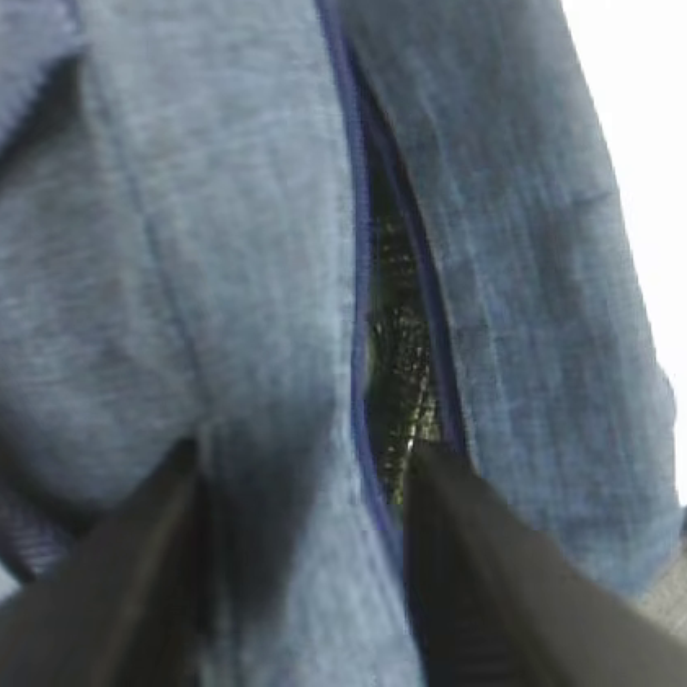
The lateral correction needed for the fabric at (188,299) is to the left.
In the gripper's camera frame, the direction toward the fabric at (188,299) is up.
